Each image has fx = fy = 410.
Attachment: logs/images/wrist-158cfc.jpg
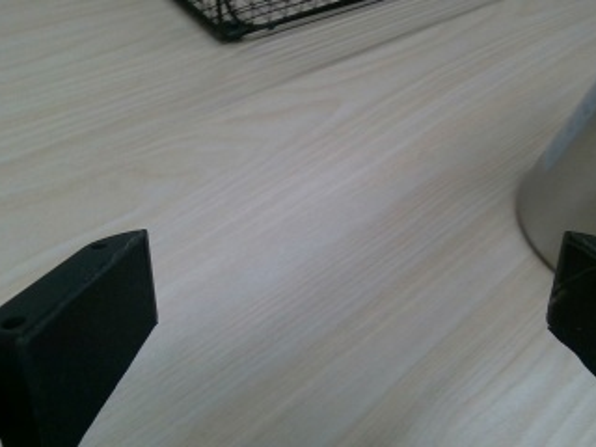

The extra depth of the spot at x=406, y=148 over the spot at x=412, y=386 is 7.3 centimeters.
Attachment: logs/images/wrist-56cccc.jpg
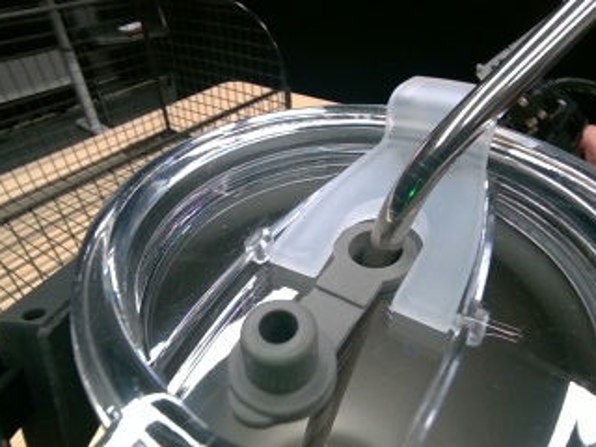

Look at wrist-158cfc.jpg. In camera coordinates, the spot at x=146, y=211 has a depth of 18.5 centimeters.
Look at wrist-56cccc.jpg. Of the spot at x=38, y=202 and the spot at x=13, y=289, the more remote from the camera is the spot at x=38, y=202.
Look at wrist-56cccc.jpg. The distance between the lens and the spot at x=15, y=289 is 32.5 centimeters.
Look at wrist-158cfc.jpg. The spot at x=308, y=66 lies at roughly 25.3 centimeters from the camera.
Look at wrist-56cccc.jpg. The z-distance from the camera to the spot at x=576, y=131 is 31.5 centimeters.
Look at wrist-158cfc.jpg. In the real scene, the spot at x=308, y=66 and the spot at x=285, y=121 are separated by 5.4 centimeters, point to point.
